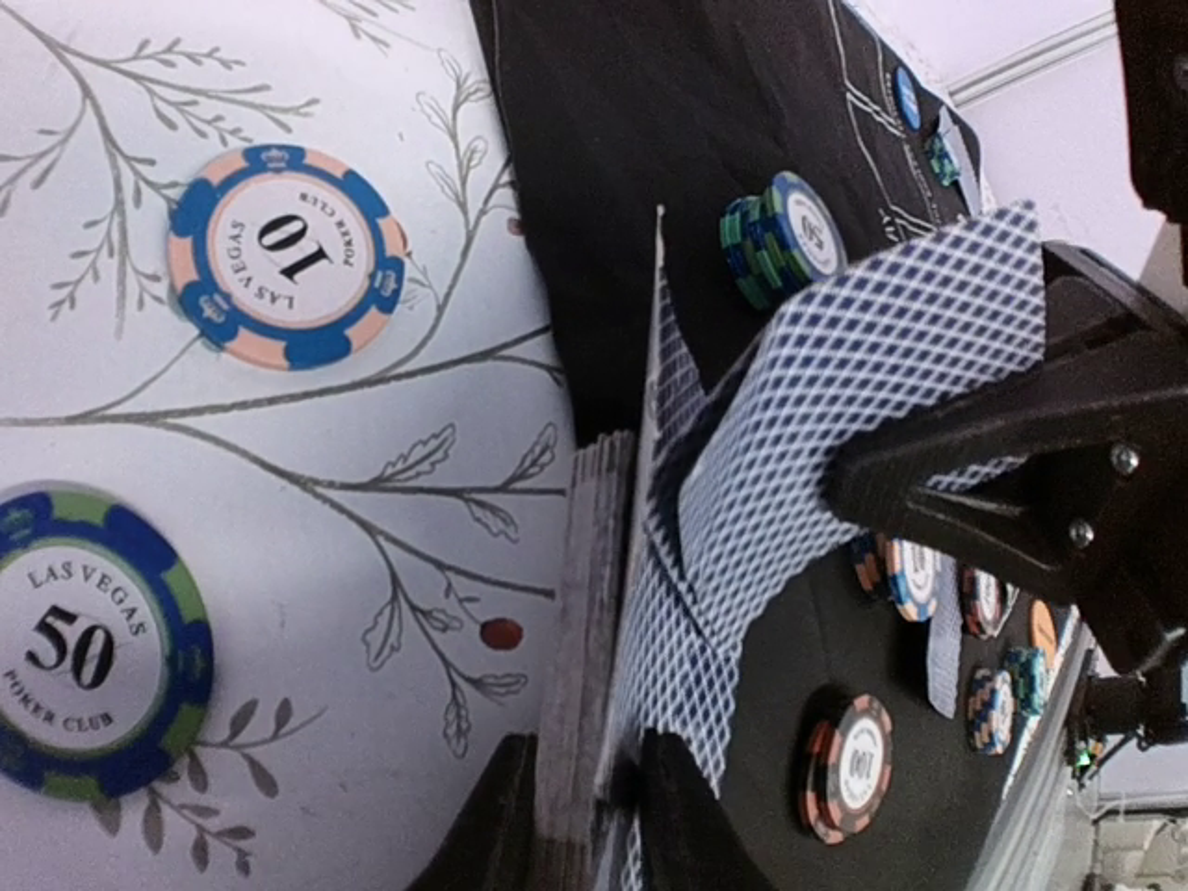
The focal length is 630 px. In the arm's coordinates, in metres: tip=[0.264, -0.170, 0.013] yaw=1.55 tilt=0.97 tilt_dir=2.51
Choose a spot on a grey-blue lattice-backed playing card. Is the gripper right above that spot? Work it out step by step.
Grey-blue lattice-backed playing card: pixel (925, 323)
Spot straight below the gripper: (552, 748)
Gap right in the image ~ 0.033 m
Gap up in the image ~ 0.070 m
Image right, in the arm's axes = (cos(yaw), sin(yaw)) = (cos(1.55), sin(1.55)) = (0.021, 1.000)
Image up, in the arm's axes = (-sin(yaw), cos(yaw)) = (-1.000, 0.021)
Move = gap right * image right + gap up * image up = 0.033 * (0.021, 1.000) + 0.070 * (-1.000, 0.021) = (-0.069, 0.034) m
New position = tip + move = (0.264, -0.170) + (-0.069, 0.034) = (0.195, -0.136) m
Length of the move = sqrt((-0.069)**2 + 0.034**2) = 0.077 m
Lined up (within 0.02 m)? 0.077 >= 0.02, so no
